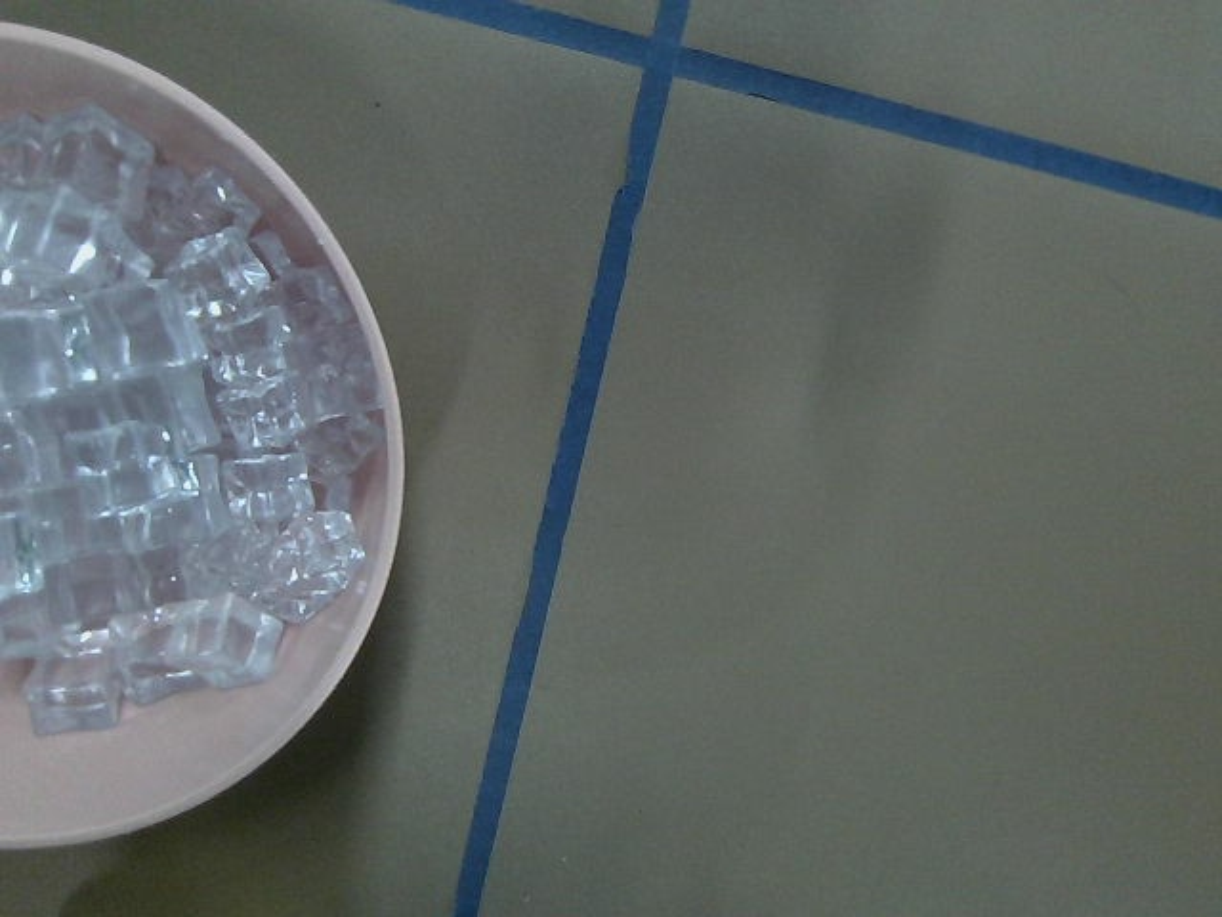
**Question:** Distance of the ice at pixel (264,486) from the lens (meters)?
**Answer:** ~0.262 meters

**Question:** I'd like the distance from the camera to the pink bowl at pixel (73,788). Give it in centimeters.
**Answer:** ~24.4 centimeters

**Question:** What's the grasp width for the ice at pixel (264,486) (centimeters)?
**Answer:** ~2.3 centimeters

